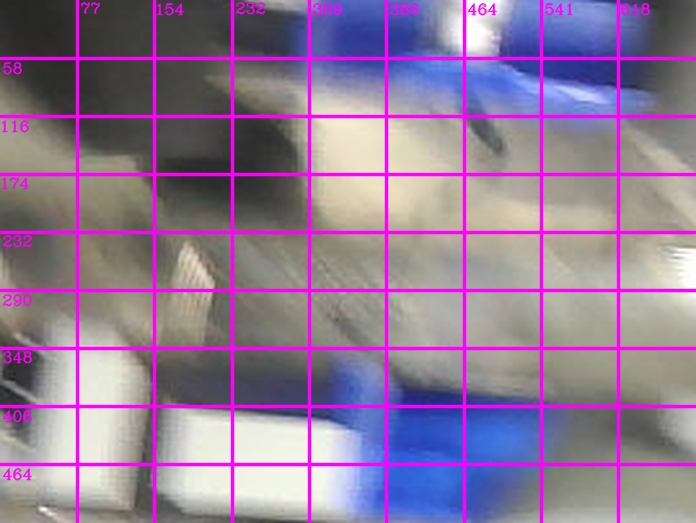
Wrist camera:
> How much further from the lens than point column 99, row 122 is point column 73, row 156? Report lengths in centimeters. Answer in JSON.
{"result_cm": 22.5}
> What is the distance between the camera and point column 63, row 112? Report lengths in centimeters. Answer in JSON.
{"result_cm": 11.1}
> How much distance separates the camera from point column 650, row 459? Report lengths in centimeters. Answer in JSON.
{"result_cm": 27.9}
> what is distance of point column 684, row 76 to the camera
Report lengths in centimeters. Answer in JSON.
{"result_cm": 10.8}
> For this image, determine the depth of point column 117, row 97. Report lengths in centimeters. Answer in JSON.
{"result_cm": 10.8}
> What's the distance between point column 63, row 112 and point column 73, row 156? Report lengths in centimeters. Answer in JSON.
{"result_cm": 23.1}
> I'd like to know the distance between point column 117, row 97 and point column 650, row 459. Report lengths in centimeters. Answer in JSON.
{"result_cm": 19.9}
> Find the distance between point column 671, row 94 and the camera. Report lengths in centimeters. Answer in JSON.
{"result_cm": 11.1}
